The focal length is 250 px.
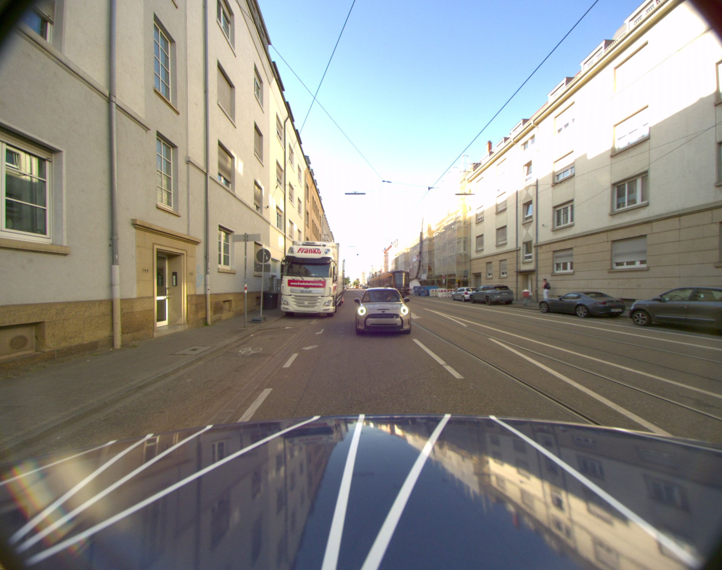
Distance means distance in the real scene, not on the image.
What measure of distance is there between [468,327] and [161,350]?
9.53 m

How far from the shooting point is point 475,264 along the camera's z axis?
30227 mm

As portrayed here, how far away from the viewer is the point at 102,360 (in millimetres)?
5226

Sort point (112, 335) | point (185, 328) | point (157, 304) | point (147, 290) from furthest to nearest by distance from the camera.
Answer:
point (185, 328) → point (157, 304) → point (147, 290) → point (112, 335)

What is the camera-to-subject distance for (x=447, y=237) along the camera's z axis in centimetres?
3374

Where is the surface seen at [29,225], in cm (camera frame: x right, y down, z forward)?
(-609, -115, 464)

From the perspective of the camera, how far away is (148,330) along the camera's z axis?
6514 millimetres

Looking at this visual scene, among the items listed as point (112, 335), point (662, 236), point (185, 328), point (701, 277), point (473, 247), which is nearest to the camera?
point (112, 335)

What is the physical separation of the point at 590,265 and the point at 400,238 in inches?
2097

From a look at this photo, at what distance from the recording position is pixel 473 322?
1093 centimetres

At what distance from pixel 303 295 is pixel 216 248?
3.89 metres

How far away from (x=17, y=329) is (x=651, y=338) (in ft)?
49.7

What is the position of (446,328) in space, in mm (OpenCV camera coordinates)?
(3109, 1516, 9367)

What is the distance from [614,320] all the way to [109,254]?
18421 millimetres

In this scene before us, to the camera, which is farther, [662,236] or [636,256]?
[636,256]

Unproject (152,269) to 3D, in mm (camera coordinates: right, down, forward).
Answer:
(-5547, -491, 6708)

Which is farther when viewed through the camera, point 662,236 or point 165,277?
point 662,236

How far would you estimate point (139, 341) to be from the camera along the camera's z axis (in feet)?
20.6

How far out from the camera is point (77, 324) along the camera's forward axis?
485 centimetres

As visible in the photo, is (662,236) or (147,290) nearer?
(147,290)

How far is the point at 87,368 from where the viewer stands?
15.6 ft

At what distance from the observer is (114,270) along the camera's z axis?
558 centimetres

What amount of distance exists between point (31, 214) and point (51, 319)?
1.82m
